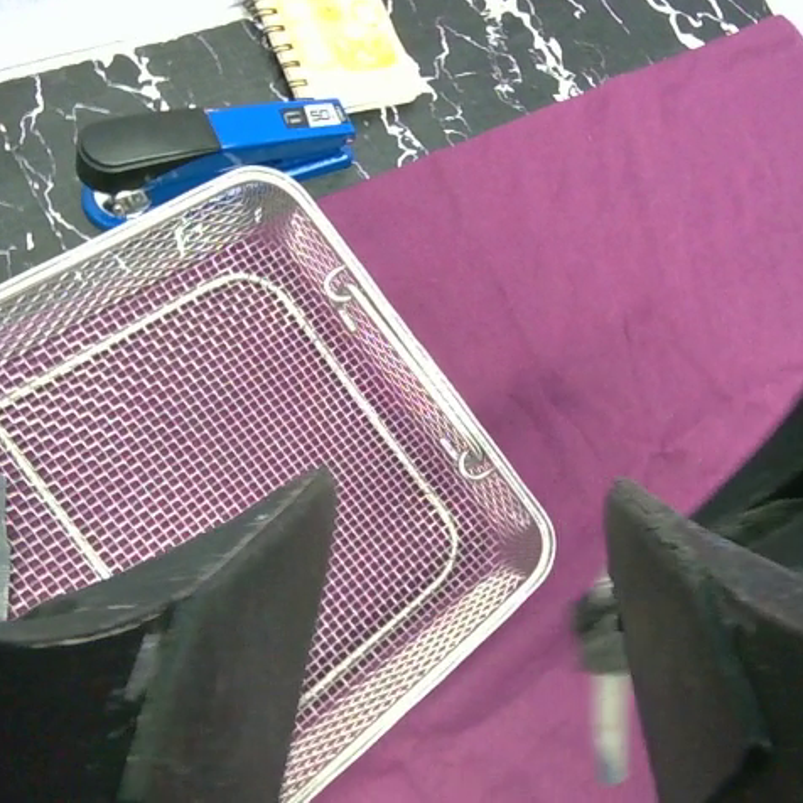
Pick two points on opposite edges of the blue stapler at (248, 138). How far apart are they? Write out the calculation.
Real size ≈ 14.2 cm
Edges: (81, 180), (345, 114)
Size in the image = sqrt((345 - 81)^2 + (180 - 114)^2) = 272 px
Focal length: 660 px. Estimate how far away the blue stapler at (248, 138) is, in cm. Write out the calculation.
Distance = focal length * real size / size in the image = 660 * 14.2 / 272 = 34.5 cm
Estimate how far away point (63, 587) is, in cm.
31.3
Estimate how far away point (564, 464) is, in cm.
41.3
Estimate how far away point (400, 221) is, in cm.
41.2
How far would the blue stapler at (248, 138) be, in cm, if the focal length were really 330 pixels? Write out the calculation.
Distance = focal length * real size / size in the image = 330 * 14.2 / 272 = 17.2 cm
